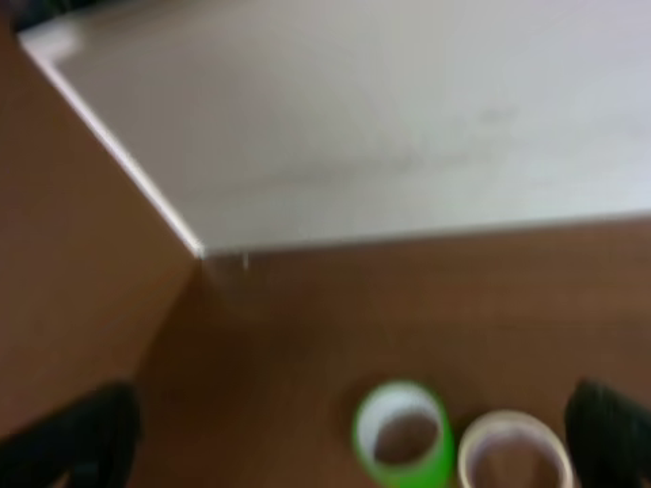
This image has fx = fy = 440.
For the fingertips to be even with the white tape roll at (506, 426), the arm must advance 22cm.
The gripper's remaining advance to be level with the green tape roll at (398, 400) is 26cm.
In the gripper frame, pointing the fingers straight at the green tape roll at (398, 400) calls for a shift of 4cm to the right and 26cm down.
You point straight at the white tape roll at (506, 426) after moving 14cm to the right and 26cm down.
